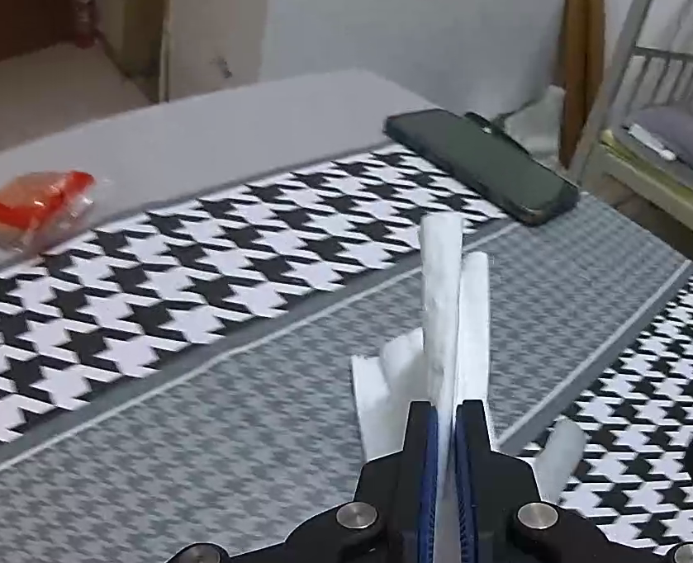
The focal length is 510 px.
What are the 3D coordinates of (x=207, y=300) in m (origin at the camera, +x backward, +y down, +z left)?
(-0.253, 0.009, 0.071)

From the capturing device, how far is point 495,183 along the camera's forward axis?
0.354m

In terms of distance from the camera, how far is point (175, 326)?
23.8 cm

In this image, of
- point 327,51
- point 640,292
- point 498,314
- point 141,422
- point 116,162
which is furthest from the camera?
point 327,51

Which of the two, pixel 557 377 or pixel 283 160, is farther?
pixel 283 160

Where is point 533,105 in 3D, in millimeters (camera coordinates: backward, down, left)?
(-1832, -707, -721)

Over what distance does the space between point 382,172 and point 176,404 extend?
23.3cm

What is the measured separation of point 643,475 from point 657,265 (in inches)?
7.55

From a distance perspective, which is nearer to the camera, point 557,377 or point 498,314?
point 557,377

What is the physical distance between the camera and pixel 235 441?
196 millimetres

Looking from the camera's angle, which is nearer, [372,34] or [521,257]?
[521,257]

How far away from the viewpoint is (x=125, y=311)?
242 millimetres

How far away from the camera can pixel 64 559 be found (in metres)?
0.146

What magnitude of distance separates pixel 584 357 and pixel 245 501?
18.5 cm

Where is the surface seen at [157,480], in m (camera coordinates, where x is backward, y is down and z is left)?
(-0.178, 0.075, 0.076)

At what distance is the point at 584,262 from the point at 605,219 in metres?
0.071

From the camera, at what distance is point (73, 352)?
21.8cm

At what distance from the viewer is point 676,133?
1220 millimetres

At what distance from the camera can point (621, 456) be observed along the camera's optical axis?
0.201 meters

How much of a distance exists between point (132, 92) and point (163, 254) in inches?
95.16

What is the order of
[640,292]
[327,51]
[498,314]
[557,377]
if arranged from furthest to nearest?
[327,51]
[640,292]
[498,314]
[557,377]

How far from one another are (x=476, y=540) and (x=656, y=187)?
4.380 ft

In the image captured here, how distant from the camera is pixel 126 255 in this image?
10.71 inches
